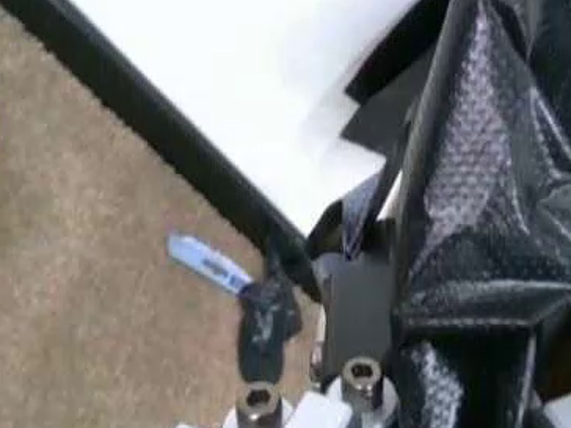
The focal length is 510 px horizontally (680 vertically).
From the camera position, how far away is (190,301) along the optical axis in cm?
50.9

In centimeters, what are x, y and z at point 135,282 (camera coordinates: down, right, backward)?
(4.8, -13.2, -48.0)

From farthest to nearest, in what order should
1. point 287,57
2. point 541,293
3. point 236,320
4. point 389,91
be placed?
point 236,320 → point 287,57 → point 389,91 → point 541,293

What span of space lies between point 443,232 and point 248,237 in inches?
19.40

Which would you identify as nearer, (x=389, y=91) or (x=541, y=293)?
(x=541, y=293)

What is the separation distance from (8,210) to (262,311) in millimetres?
235

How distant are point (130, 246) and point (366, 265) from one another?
0.39 m

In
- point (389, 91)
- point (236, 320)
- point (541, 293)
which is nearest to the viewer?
point (541, 293)

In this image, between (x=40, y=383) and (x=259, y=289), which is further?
(x=259, y=289)

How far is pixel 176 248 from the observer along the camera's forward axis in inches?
20.26

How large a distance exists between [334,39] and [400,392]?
0.36 metres

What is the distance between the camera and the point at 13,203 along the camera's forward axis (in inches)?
17.05

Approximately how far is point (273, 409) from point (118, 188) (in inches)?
17.00

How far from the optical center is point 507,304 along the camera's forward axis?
0.08m

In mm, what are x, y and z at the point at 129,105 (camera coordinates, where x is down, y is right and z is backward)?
(-74, -142, -502)

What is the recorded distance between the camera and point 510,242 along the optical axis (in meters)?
0.08

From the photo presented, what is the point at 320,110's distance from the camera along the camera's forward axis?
465 mm

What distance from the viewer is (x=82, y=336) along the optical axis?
0.44m

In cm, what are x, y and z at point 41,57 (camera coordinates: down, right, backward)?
(-10.1, -20.8, -48.0)

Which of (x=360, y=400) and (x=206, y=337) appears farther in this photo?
(x=206, y=337)

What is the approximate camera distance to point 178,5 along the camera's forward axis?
436 mm

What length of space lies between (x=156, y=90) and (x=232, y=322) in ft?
0.61

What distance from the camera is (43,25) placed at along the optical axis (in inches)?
18.54
